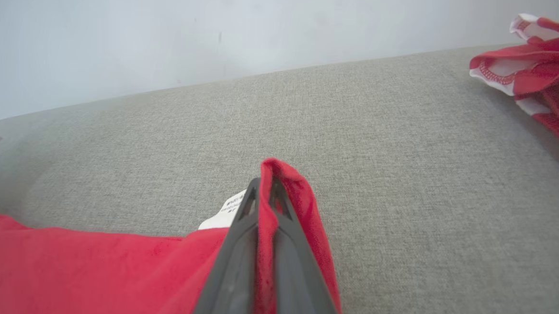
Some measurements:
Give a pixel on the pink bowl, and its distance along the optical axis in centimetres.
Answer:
not in frame
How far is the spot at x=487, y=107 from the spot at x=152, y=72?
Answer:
approx. 53.4 cm
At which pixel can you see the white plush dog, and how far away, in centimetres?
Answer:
white plush dog not visible
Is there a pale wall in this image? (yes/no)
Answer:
yes
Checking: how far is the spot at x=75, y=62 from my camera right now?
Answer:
approx. 46.7 cm
